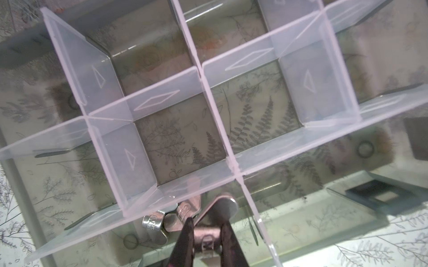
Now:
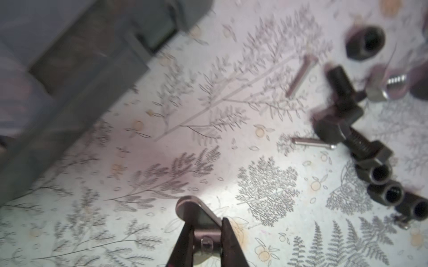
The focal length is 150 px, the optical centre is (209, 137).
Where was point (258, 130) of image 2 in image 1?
out of view
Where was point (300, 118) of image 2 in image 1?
out of view
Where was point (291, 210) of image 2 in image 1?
out of view
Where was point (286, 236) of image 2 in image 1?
out of view
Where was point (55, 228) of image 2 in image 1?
out of view
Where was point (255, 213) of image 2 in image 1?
out of view
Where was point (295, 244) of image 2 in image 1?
out of view
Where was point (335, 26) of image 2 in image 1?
out of view
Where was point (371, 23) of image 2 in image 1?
out of view
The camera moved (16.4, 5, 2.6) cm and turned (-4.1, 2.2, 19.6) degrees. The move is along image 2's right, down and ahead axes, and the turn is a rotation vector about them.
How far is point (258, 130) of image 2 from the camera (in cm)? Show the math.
In image 1: out of view, so can't triangulate
Depth by eye: about 12.8 cm
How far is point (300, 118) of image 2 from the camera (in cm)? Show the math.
In image 1: out of view, so can't triangulate
Depth by eye: about 12.8 cm
